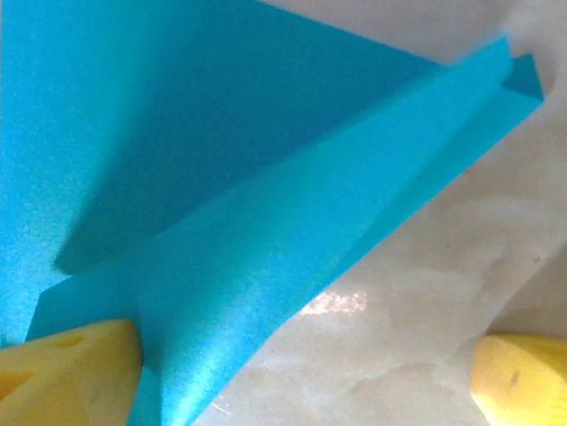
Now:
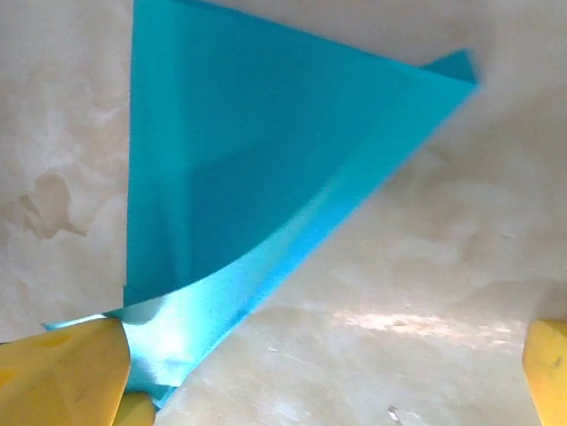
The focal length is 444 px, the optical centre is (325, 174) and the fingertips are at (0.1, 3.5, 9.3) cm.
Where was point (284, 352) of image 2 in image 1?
[240, 421]
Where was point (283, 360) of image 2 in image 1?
out of view
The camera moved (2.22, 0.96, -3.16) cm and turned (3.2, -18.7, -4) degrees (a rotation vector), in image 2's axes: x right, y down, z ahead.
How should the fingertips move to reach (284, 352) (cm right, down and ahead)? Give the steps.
In image 1: (240, 421)
Lens distortion: small
Corrected for the turn = (240, 421) rotated by (-3.2, 18.7, 4) degrees = (368, 449)
Parallax in y = 449 - 352 = 97 px
Pixels from centre = 449 - 174 = 275 px
Depth = (focal length * move down - pixels from centre * move ahead) / parallax = (444 * 0.96 - 275 * (-3.16)) / 97 = (426.24 - (-869)) / 97 = 1295.24 / 97 = 13.4 cm
Right of the camera = (x - centre x) * depth / focal length = (284 - 325) * 13.4 / 444 = -1.2 cm
Down from the camera = (y - centre y) * depth / focal length = (352 - 174) * 13.4 / 444 = 5.4 cm
From the fingertips = (right, down, depth) - fingertips = (-1.2, 5.4, 13.4) - (0.1, 3.5, 9.3) = (-1.3, 1.9, 4.1) cm
Would closing now pinch that exact spot? no
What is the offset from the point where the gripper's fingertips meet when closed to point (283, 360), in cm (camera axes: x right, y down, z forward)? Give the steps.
In image 1: out of view, so can't triangulate
Estimated depth: about 13.4 cm
Right of the camera = (x - centre x) * depth / focal length = (283 - 325) * 13.4 / 444 = -1.3 cm
Down from the camera = (y - centre y) * depth / focal length = (360 - 174) * 13.4 / 444 = 5.6 cm
From the fingertips = (right, down, depth) - fingertips = (-1.3, 5.6, 13.4) - (0.1, 3.5, 9.3) = (-1.4, 2.1, 4.1) cm
Would closing now pinch that exact spot? no
